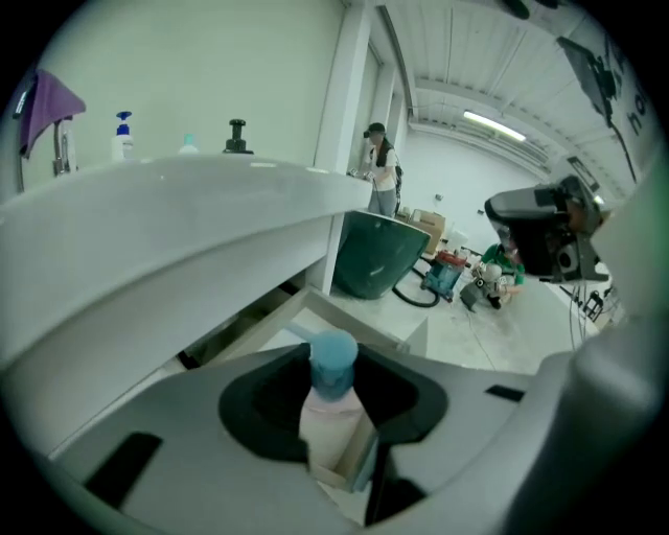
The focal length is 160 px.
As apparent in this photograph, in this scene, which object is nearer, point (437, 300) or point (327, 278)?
point (327, 278)

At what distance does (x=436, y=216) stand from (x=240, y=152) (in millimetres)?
2680

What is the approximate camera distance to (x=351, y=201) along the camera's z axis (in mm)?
226

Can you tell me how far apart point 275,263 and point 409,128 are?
4184mm

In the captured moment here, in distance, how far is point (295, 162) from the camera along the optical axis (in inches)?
36.27

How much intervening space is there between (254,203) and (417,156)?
4036 millimetres

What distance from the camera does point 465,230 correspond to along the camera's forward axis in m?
2.889

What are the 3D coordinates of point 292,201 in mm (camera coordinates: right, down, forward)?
(-31, -53, 119)

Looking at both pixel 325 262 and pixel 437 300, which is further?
pixel 437 300

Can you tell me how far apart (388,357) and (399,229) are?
685 mm

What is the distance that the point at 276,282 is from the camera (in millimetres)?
201

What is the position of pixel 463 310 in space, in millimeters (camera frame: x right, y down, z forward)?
(1255, 411, 1215)

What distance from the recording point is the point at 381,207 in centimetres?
178.0

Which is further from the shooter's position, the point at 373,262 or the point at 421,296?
the point at 421,296

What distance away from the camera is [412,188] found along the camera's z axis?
310.4 cm

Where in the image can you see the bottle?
(331,414)

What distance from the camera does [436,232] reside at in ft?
7.149

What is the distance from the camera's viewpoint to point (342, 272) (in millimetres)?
1030
